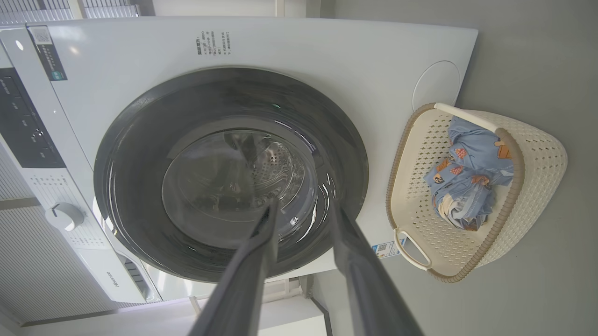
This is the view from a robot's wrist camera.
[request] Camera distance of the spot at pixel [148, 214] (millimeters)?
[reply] 411 mm.
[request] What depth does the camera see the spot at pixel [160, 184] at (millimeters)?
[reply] It's about 397 mm away.
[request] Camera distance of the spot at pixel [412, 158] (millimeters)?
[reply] Looks like 491 mm.
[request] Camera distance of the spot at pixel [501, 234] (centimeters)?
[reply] The depth is 31.3 cm.
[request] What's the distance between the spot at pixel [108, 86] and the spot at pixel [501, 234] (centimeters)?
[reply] My estimate is 59.6 cm.
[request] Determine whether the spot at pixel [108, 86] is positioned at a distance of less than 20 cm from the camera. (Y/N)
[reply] N.
